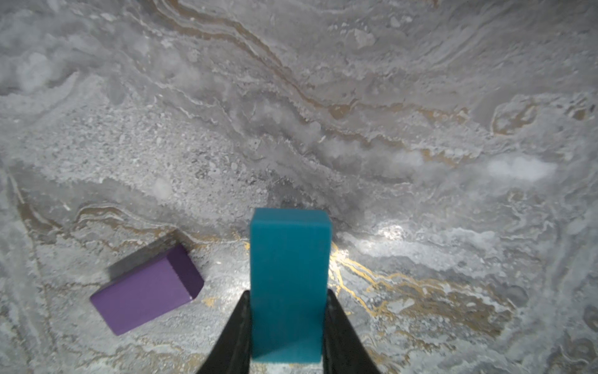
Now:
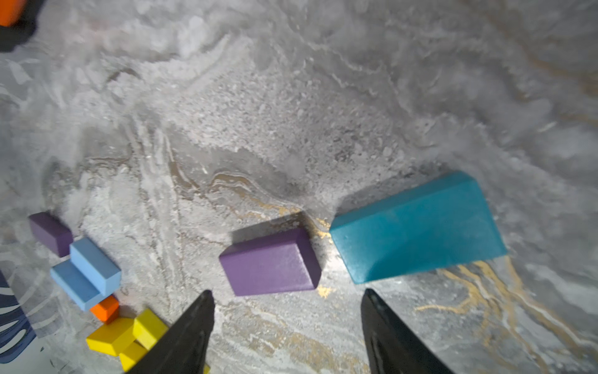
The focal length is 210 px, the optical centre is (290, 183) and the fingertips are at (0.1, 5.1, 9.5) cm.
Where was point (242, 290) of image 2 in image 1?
[122, 327]
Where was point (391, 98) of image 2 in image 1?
[228, 125]
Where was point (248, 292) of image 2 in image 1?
[129, 327]
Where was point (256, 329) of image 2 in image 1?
[152, 368]
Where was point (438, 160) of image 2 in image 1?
[269, 168]
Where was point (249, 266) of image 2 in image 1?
[126, 297]
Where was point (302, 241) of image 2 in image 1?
[178, 257]
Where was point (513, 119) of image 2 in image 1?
[304, 135]
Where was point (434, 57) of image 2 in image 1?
[249, 95]
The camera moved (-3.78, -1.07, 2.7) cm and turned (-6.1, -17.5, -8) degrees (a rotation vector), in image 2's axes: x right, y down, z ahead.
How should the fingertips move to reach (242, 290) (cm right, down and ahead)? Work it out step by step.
Match in image 1: (122, 327)
Lens distortion: small
Corrected for the turn = (122, 327) rotated by (6.1, 17.5, 8) degrees = (202, 261)
Parallax in x = 202 - 242 = -40 px
Pixels from centre = 202 - 290 = -88 px
Depth = (focal length * move right - pixels from centre * move ahead) / parallax = (210 * (-3.78) - (-88) * 2.7) / (-40) = (-793.8 - (-237.6)) / (-40) = -556.2 / (-40) = 13.9 cm
Right of the camera ~ -3.2 cm
Down from the camera ~ 6.6 cm
Offset = (right, down, depth) - fingertips = (-3.2, 6.6, 13.9) - (0.1, 5.1, 9.5) = (-3.3, 1.5, 4.4) cm
Between the fingers? no
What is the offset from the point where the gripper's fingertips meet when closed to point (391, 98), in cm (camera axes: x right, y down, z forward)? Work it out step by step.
Match in image 1: (228, 125)
Lens distortion: small
Corrected for the turn = (228, 125) rotated by (6.1, 17.5, 8) degrees = (303, 99)
Parallax in x = 303 - 391 = -88 px
Pixels from centre = 303 - 290 = 13 px
Depth = (focal length * move right - pixels from centre * move ahead) / parallax = (210 * (-3.78) - 13 * 2.7) / (-88) = (-793.8 - 35.1) / (-88) = -828.9 / (-88) = 9.4 cm
Right of the camera ~ 4.6 cm
Down from the camera ~ -3.5 cm
Offset = (right, down, depth) - fingertips = (4.6, -3.5, 9.4) - (0.1, 5.1, 9.5) = (4.5, -8.6, -0.1) cm
Between the fingers? no
